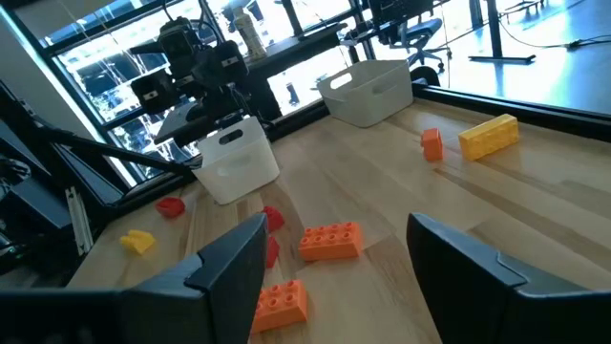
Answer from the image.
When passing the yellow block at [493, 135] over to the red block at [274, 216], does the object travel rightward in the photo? No
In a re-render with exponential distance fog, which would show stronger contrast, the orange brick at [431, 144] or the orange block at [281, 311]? The orange block
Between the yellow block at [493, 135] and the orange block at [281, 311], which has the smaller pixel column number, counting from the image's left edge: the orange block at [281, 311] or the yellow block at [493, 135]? The orange block
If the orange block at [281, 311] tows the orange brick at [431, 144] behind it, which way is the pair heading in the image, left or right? Left
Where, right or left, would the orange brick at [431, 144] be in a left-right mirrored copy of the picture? Left
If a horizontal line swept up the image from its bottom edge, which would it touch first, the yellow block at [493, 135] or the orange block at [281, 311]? The orange block
